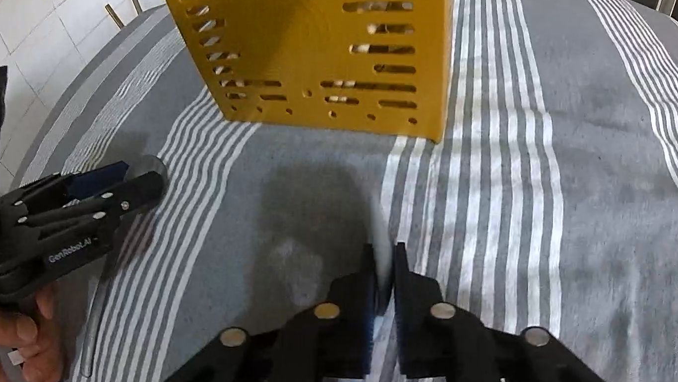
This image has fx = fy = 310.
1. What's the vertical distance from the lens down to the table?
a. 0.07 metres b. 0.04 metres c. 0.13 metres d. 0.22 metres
c.
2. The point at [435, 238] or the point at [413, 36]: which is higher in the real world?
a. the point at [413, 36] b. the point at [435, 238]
a.
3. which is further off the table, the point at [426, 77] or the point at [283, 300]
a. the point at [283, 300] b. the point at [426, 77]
b.
